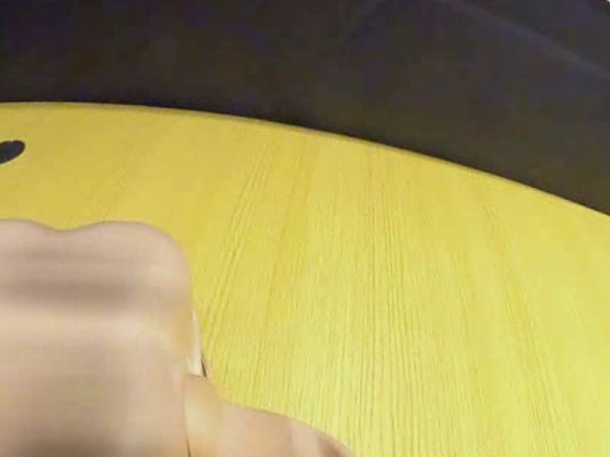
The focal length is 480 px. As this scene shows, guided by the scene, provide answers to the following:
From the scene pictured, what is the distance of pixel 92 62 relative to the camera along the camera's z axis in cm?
48.0

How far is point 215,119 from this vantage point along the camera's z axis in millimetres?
586

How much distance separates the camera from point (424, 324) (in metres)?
0.388

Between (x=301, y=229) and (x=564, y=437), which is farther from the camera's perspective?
(x=301, y=229)

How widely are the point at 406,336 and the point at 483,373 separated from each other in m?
0.074

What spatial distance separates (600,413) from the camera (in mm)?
337

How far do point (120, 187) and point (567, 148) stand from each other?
0.503m

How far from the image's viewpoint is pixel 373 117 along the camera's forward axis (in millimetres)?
533

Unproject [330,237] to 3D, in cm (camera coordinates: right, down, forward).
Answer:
(2.4, 0.9, 45.8)

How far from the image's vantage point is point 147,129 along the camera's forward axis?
0.556m

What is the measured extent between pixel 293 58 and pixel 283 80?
0.114 ft

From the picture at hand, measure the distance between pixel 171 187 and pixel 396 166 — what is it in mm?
262

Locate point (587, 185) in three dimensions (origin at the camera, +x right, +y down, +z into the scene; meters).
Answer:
(0.363, -0.087, 0.563)

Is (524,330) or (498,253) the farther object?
(498,253)

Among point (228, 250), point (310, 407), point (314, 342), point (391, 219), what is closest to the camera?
point (310, 407)

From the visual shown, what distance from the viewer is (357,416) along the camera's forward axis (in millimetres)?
307

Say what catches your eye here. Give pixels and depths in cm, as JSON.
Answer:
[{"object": "wooden table", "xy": [505, 361], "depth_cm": 36.9}]

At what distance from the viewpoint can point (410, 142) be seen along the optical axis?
0.558 meters
